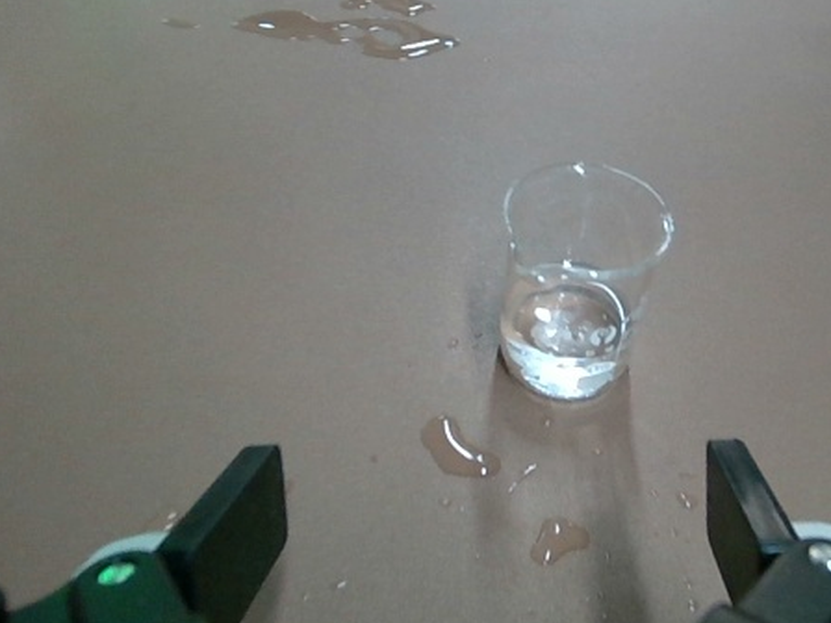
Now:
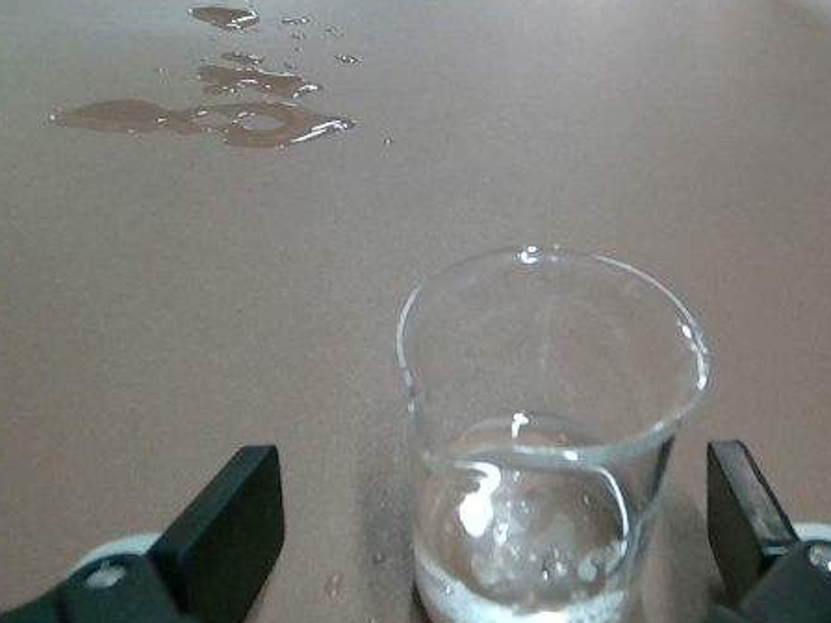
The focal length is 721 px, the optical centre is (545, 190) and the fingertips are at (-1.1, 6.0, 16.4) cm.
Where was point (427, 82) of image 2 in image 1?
[517, 7]
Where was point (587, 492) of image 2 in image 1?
[603, 311]
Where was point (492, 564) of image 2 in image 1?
[544, 333]
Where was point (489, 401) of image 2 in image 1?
[549, 254]
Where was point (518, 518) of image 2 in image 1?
[562, 321]
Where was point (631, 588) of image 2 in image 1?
[621, 360]
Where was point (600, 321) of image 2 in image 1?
[617, 210]
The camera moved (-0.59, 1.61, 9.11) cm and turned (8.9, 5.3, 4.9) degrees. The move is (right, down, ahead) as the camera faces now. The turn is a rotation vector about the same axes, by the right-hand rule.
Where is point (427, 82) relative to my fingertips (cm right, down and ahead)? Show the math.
Match in image 1: (517, 7)
Lens distortion: small
Without the rotation = (517, 7) rotated by (-8.9, -5.3, -4.9) degrees = (441, 127)
Disparity in y = 127 - 82 = 45 px
Pixels from centre = 127 - 190 = -63 px
Depth = (focal length × move down - pixels from centre × move ahead) / disparity = (721 × 1.61 - (-63) × 9.11) / 45 = (1160.81 - (-573.93)) / 45 = 1734.74 / 45 = 38.5 cm
Right of the camera = (x - centre x) × depth / focal length = (427 - 545) × 38.5 / 721 = -6.3 cm
Down from the camera = (y - centre y) × depth / focal length = (82 - 190) × 38.5 / 721 = -5.8 cm
Offset = (right, down, depth) - fingertips = (-6.3, -5.8, 38.5) - (-1.1, 6.0, 16.4) = (-5.2, -11.8, 22.1) cm
Would the fingertips close on that exact spot? no
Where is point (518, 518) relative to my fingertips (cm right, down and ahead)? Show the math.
Match in image 1: (562, 321)
Lens distortion: small
Without the rotation = (562, 321) rotated by (-8.9, -5.3, -4.9) degrees = (511, 442)
Disparity in y = 442 - 518 = -76 px
Pixels from centre = 442 - 190 = 252 px
Depth = (focal length × move down - pixels from centre × move ahead) / disparity = (721 × 1.61 - 252 × 9.11) / (-76) = (1160.81 - 2295.72) / (-76) = -1134.91 / (-76) = 14.9 cm
Right of the camera = (x - centre x) × depth / focal length = (518 - 545) × 14.9 / 721 = -0.6 cm
Down from the camera = (y - centre y) × depth / focal length = (518 - 190) × 14.9 / 721 = 6.8 cm
Offset = (right, down, depth) - fingertips = (-0.6, 6.8, 14.9) - (-1.1, 6.0, 16.4) = (0.5, 0.8, -1.5) cm
Would the fingertips close on that exact spot? yes
